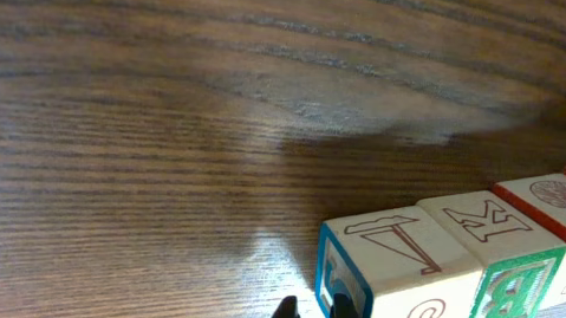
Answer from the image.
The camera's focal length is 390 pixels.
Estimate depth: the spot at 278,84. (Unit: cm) 8.5 cm
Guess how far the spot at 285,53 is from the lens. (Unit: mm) 83 mm
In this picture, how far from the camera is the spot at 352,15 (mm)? 84 mm
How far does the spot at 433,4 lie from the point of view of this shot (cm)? 8.8 cm
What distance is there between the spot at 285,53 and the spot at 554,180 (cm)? 10.3 cm
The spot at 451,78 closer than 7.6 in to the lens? yes
